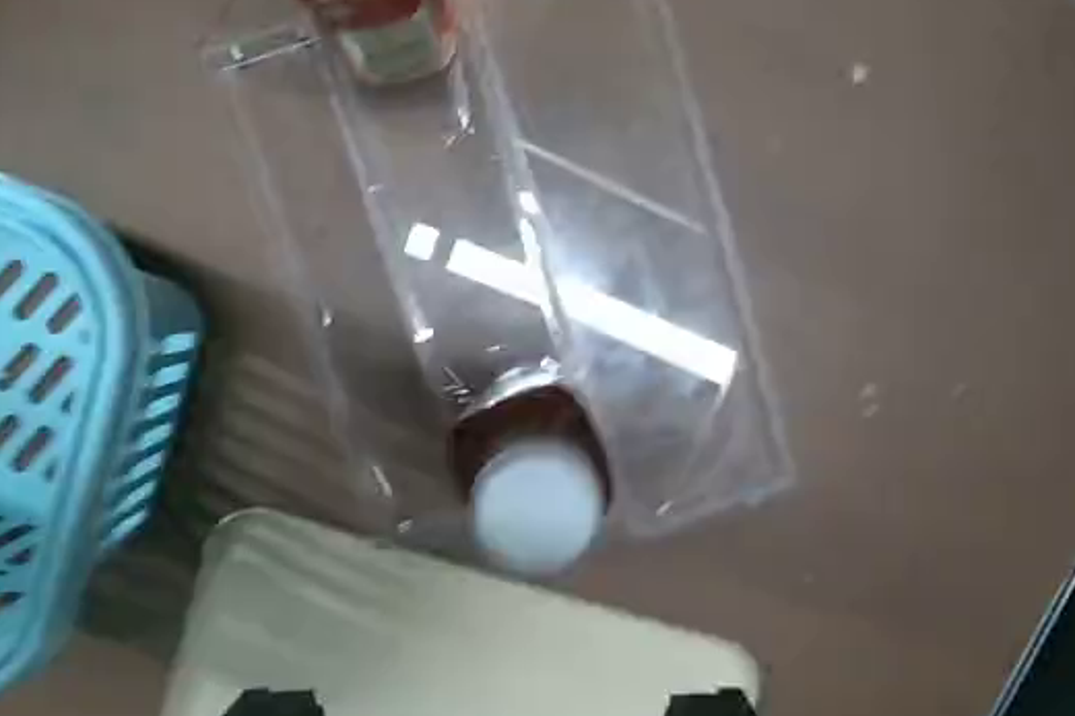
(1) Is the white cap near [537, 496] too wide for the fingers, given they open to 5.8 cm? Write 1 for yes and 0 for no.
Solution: 0
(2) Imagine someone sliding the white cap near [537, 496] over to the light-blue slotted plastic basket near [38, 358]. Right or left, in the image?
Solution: Left.
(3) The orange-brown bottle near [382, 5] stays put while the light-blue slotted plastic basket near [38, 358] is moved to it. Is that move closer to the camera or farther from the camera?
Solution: Closer.
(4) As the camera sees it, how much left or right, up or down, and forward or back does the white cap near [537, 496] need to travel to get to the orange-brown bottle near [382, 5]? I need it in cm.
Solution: Left by 6.1 cm; up by 18.9 cm; forward by 6.9 cm.
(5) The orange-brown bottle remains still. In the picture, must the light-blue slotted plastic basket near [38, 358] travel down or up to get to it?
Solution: Up.
